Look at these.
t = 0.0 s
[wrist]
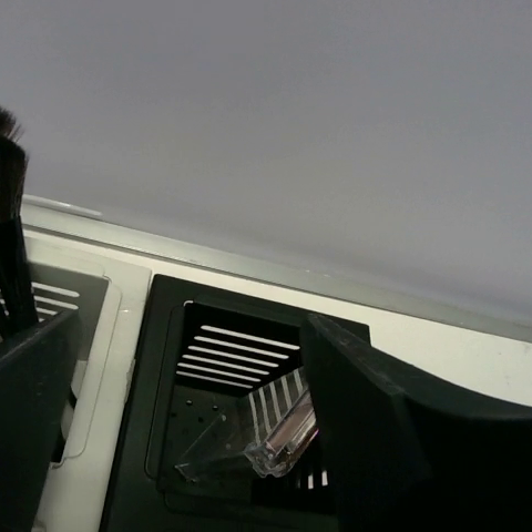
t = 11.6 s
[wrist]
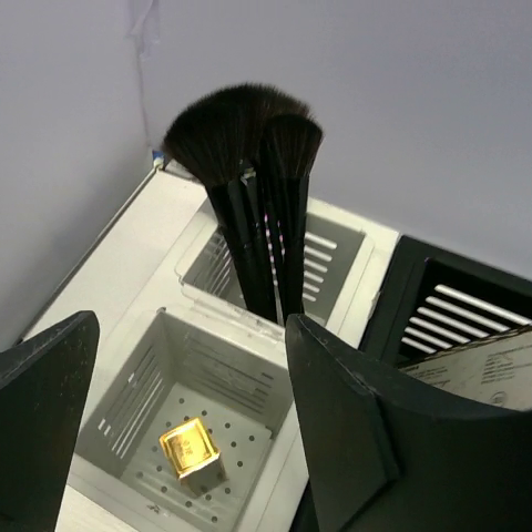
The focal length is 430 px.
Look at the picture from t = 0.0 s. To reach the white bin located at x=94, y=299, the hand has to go left.
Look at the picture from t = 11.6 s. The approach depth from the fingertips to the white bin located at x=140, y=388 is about 1.3 cm.
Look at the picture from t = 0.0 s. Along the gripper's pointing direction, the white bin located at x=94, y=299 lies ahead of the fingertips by 3.2 cm.
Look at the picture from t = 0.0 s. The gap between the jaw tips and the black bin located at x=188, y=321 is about 5.0 cm.
